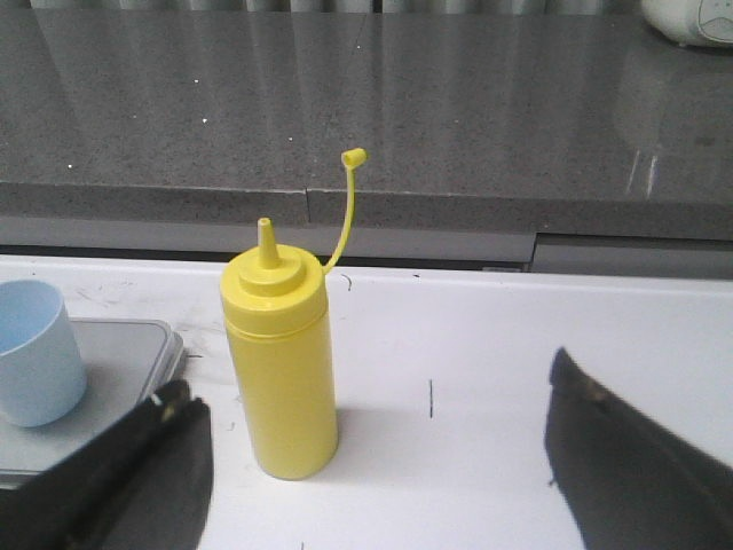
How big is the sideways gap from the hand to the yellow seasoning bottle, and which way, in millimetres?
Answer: 53 millimetres left
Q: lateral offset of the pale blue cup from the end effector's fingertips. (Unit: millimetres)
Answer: 205 millimetres left
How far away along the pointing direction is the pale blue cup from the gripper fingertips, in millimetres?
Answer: around 210 millimetres
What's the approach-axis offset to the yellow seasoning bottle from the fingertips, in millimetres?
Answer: around 184 millimetres
